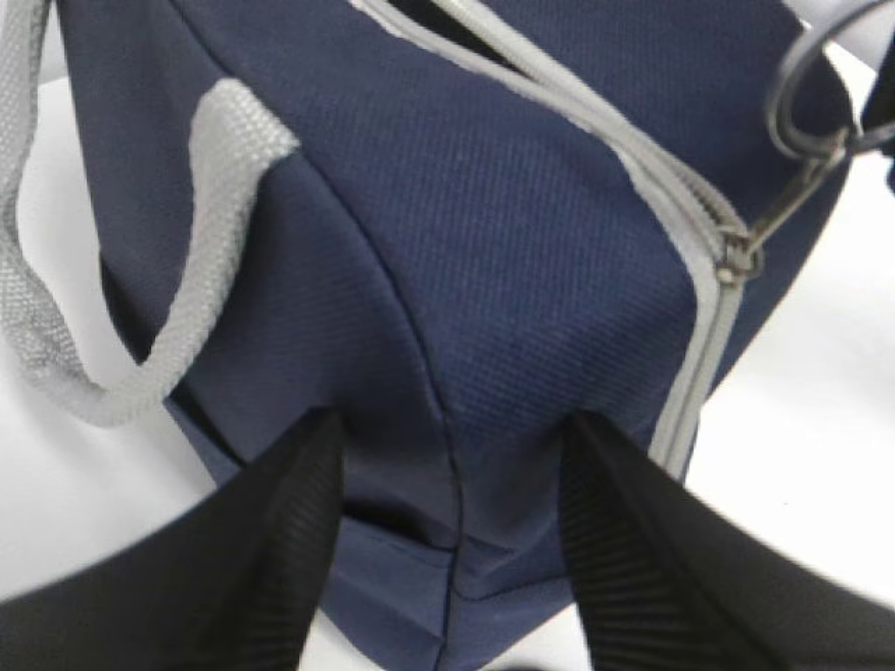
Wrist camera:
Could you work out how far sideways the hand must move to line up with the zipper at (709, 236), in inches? The TCP must translate sideways to align with the zipper at (709, 236), by 1.7 in to the right.
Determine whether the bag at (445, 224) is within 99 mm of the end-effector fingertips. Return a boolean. True
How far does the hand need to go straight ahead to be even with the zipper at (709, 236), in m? Measured along the approach axis, the fingertips are short of the zipper at (709, 236) by 0.013 m.
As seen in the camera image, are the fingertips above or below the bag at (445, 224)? The fingertips appear below the bag at (445, 224) in the camera image.
